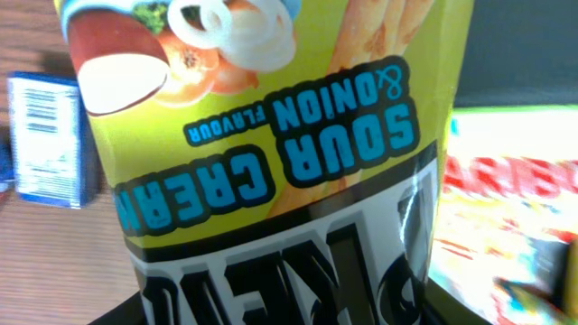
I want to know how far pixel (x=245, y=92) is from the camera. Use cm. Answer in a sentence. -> The camera is separated from pixel (x=245, y=92) by 6.1 centimeters.
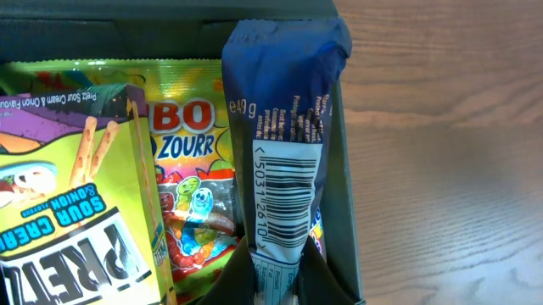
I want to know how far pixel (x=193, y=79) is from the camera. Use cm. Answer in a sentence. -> The camera is separated from pixel (x=193, y=79) by 18.9 centimeters.
